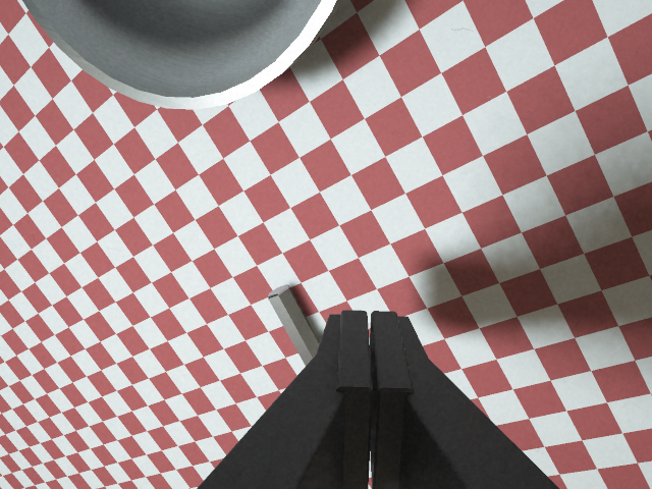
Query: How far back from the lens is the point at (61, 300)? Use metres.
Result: Relative to the camera, the point at (61, 300) sits at a depth of 0.228 m.
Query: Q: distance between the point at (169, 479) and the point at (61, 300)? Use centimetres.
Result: The Euclidean distance from the point at (169, 479) to the point at (61, 300) measures 10.8 cm.
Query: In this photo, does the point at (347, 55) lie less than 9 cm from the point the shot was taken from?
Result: no
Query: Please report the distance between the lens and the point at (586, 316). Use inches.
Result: The point at (586, 316) sits 5.5 in from the camera.
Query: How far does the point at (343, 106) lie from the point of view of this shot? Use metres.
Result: The distance from the camera to the point at (343, 106) is 0.143 m.
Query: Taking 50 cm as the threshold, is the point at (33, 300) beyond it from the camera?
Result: no
